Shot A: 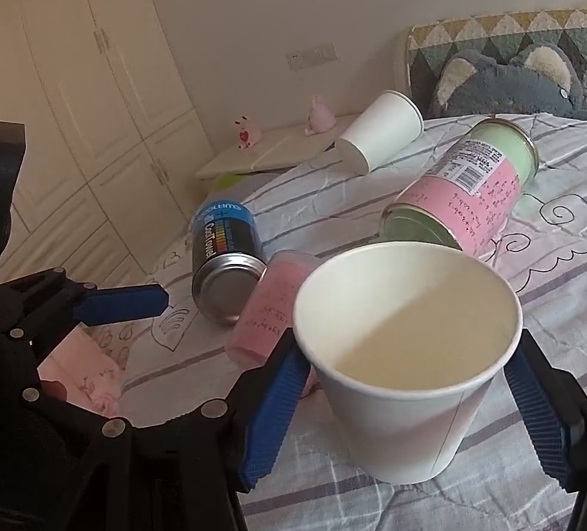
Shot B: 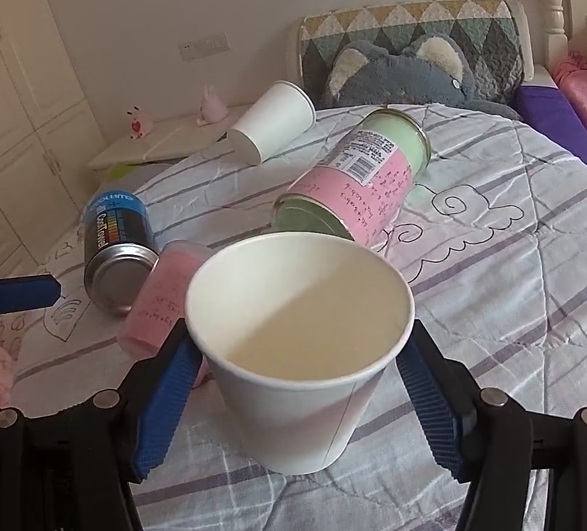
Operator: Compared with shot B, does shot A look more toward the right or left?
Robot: left
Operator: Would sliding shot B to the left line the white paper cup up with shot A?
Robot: no
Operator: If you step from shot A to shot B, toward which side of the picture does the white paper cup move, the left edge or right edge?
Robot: left edge
